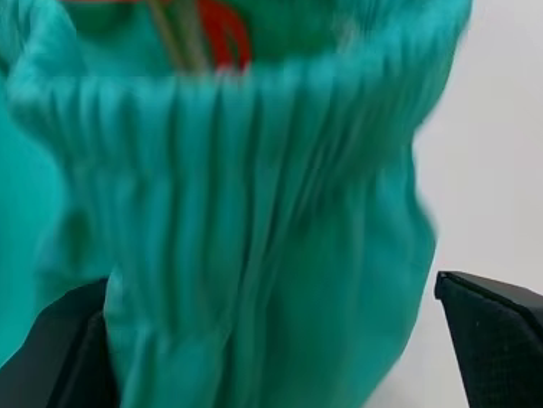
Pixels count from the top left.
- does the spot at column 514, row 407 sit further than 6.1 inches away from the lens
(Y/N)
= N
- does the spot at column 114, row 389 sit further than 2 inches away from the lens
(Y/N)
= Y
- does the spot at column 100, row 378 sit further than 2 inches away from the lens
(Y/N)
= Y
- does the spot at column 52, row 342 sit further than 1 inch away from the lens
(Y/N)
= Y
- does the spot at column 533, row 402 sit further than 4.2 inches away from the lens
(Y/N)
= N
- does the spot at column 173, row 351 sit further than 5 inches away from the lens
(Y/N)
= N
- From the camera, how far is the spot at column 334, row 273? Report lengths in inches.
= 3.2
